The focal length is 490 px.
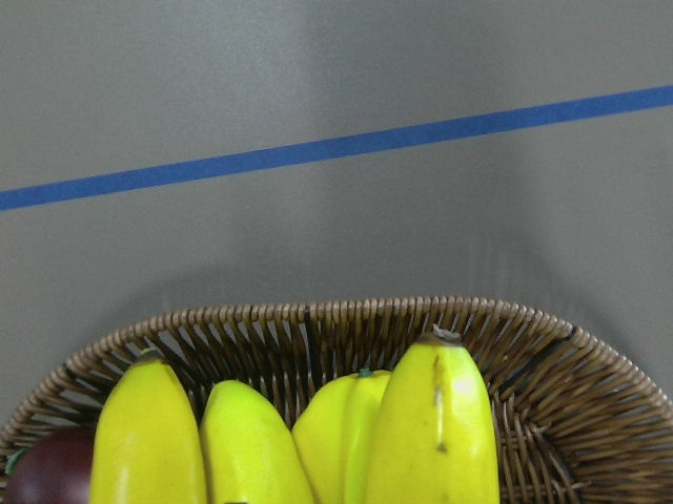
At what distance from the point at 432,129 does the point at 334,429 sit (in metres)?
0.154

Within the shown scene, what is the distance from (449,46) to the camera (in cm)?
25.0

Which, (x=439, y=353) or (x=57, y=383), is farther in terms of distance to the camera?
(x=57, y=383)

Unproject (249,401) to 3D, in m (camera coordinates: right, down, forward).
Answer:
(-0.033, 0.058, 0.186)

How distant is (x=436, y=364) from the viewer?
6.08 inches

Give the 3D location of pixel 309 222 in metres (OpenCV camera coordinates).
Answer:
(-0.014, -0.014, 0.247)

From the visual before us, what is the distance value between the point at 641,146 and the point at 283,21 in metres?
0.194

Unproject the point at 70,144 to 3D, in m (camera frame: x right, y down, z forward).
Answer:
(-0.139, -0.055, 0.253)

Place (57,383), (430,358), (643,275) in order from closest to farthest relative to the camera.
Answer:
(430,358), (57,383), (643,275)

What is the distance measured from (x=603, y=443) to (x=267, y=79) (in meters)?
0.235

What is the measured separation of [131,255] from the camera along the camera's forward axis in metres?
0.248

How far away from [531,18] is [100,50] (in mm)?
226

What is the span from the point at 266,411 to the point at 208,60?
17.9 centimetres

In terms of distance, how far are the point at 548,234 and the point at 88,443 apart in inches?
8.94

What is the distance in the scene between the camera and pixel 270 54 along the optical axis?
25.2cm

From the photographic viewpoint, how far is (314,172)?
248 mm

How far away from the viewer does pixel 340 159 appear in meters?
0.248

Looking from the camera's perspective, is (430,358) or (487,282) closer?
(430,358)

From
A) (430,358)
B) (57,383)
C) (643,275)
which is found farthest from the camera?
(643,275)

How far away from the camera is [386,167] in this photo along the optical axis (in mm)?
247

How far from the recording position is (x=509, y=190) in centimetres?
24.4

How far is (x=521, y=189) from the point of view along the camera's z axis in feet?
0.801
